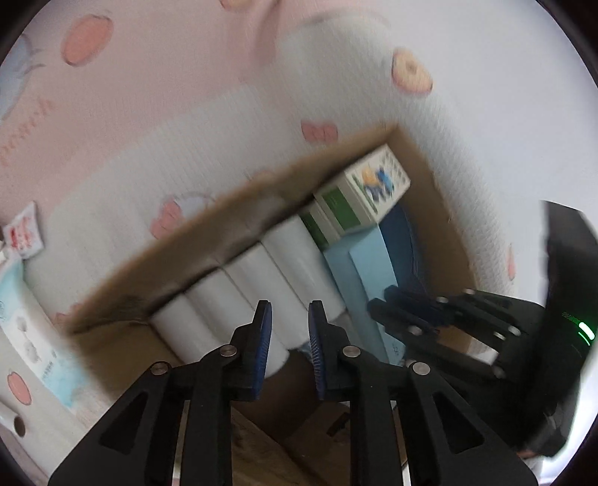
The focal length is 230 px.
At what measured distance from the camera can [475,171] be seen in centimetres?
19.4

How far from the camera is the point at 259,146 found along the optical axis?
32.7cm

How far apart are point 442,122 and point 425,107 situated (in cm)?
2.5

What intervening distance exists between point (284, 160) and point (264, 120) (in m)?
0.077

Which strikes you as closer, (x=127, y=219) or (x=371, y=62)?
(x=371, y=62)

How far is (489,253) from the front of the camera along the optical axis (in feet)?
0.668

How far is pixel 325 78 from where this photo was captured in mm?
228

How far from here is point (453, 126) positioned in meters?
0.188

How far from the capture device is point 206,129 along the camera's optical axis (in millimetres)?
294

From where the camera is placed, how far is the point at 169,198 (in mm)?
262

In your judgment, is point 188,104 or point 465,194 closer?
point 465,194

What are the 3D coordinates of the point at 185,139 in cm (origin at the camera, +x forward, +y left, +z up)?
(27.9, 16.1, 15.9)

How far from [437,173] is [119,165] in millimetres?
402

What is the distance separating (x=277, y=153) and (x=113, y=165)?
0.817ft

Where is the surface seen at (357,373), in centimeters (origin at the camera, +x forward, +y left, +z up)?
(6.7, -2.0, -4.2)

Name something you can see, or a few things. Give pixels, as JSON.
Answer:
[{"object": "pale tissue pack", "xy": [22, 322]}, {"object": "light blue box", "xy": [366, 269]}, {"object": "rolls", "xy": [261, 277]}, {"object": "red-and-white sachet", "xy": [22, 232]}, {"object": "cardboard wall", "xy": [209, 228]}]

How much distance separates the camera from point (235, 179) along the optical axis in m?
0.309

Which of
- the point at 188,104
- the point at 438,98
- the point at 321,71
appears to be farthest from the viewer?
the point at 188,104
